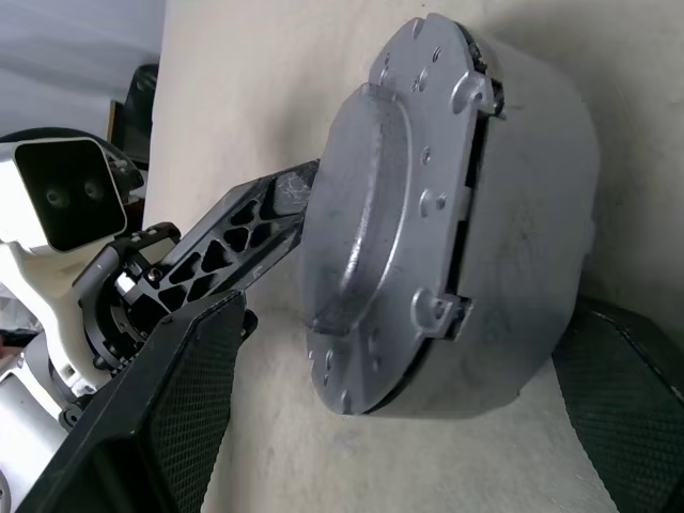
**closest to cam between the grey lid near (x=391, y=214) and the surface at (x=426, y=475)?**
Looks like the grey lid near (x=391, y=214).

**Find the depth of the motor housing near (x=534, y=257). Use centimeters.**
Maybe 6.7 centimeters.

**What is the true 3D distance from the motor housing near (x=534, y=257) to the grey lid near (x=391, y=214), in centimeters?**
Around 2.6 centimeters.

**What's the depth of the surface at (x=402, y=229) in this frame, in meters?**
Its depth is about 0.080 meters.

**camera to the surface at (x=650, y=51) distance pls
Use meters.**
It's roughly 0.082 meters from the lens.

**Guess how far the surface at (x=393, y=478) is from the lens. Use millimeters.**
The camera is 125 millimeters from the surface at (x=393, y=478).

